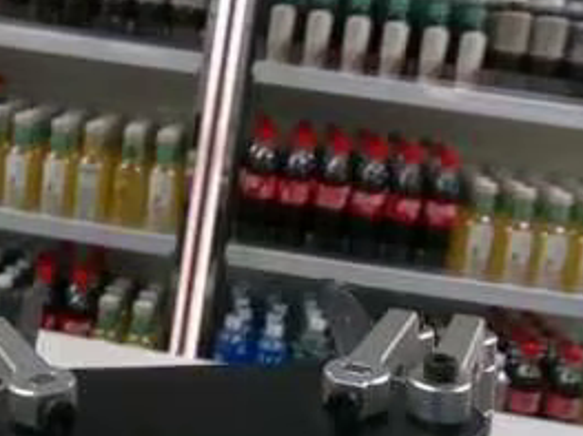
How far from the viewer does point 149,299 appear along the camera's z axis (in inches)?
59.25

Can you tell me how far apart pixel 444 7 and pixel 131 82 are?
0.725 meters

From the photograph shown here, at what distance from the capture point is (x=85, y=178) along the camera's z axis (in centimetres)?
142.5

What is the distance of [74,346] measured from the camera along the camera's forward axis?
1.970 feet

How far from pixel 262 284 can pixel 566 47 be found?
0.796 meters

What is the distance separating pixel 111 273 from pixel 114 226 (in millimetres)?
235

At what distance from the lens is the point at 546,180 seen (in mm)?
1621

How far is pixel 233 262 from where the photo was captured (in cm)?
141.7

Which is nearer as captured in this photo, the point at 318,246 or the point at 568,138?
the point at 318,246

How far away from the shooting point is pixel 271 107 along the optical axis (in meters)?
1.707

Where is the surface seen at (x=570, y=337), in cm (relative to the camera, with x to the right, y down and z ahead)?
(57.7, 24.9, 162.9)

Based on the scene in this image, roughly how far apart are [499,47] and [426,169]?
0.272 meters

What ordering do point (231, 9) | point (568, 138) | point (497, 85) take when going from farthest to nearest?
point (568, 138) → point (497, 85) → point (231, 9)

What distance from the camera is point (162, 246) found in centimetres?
142.7

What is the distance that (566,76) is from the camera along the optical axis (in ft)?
4.878

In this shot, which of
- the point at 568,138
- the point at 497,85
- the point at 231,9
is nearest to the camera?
the point at 231,9

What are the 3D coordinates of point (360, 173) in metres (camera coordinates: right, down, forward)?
(0.129, -0.087, 1.461)

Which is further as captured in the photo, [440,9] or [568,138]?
[568,138]

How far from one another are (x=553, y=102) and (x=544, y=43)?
0.118 metres

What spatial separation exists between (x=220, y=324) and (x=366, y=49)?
24.30 inches

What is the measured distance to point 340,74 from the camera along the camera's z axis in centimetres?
142.4

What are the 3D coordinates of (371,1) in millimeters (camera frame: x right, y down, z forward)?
(152, -425, 1452)
